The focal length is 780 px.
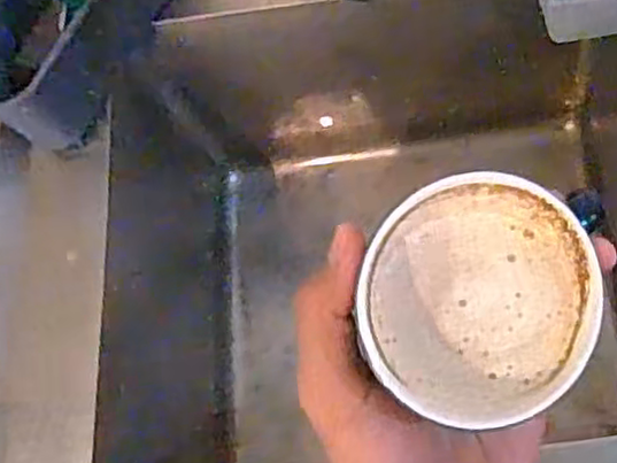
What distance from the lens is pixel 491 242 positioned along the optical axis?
0.281 meters

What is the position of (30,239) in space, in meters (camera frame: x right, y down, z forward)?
(-0.216, 0.006, 0.679)

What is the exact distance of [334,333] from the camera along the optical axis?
0.866 feet

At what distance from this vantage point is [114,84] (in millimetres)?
692

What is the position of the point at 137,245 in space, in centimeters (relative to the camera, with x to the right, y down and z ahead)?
(-13.8, 1.1, 69.3)

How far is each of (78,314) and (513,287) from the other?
452 mm

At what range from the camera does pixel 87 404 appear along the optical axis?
619 millimetres

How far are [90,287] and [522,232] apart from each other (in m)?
0.457

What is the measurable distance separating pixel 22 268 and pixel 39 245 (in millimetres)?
22

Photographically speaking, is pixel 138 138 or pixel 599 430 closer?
pixel 138 138

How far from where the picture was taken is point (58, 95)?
2.248 ft

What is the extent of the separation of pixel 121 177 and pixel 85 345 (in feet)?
0.473

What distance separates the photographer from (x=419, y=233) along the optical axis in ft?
0.948

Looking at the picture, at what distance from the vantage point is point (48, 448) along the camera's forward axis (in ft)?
2.011

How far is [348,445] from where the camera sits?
0.877 ft

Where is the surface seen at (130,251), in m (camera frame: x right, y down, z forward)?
(-0.142, 0.016, 0.688)

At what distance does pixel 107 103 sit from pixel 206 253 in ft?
0.504

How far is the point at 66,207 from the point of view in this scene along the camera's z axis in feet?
2.237

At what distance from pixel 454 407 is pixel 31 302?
1.550 feet
